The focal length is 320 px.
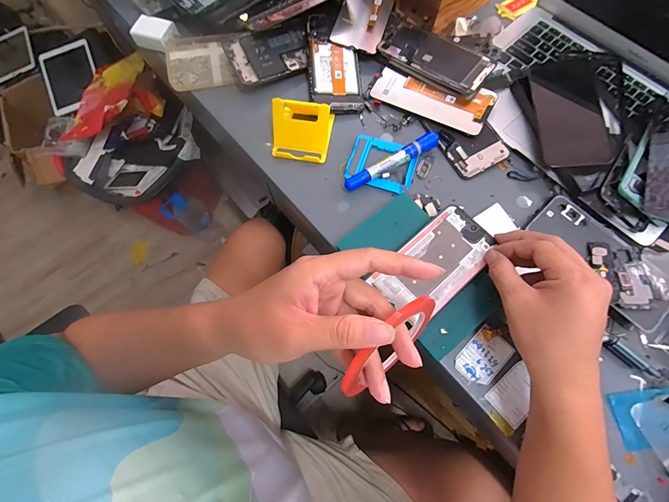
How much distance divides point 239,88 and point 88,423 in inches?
16.90

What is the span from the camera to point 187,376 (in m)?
0.522

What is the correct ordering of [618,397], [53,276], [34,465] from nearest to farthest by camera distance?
[34,465]
[618,397]
[53,276]

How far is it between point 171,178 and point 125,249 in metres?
0.471

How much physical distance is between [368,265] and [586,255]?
0.281 meters

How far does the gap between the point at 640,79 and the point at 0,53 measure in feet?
6.687

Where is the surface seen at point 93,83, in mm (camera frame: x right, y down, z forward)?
(-644, -447, 858)

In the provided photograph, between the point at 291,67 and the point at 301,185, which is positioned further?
the point at 291,67

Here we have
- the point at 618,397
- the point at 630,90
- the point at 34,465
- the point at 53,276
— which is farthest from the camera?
the point at 53,276

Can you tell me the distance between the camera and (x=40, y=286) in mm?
1118

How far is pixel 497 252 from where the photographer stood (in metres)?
0.336

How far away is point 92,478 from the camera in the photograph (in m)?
0.195

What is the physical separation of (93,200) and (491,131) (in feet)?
4.461

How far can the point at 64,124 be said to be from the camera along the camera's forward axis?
0.843 m

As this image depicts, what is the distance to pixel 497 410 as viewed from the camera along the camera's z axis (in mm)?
327

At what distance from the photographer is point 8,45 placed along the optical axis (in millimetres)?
1293

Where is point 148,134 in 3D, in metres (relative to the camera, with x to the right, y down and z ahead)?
(-0.493, -0.307, 0.851)

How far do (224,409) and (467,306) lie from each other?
32.9 centimetres

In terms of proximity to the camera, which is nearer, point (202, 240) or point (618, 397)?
point (618, 397)

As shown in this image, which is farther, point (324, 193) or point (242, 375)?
point (242, 375)

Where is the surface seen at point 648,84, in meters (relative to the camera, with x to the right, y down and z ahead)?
(0.425, -0.226, 0.435)

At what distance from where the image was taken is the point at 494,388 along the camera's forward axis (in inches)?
13.10

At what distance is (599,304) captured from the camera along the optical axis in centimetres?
26.1
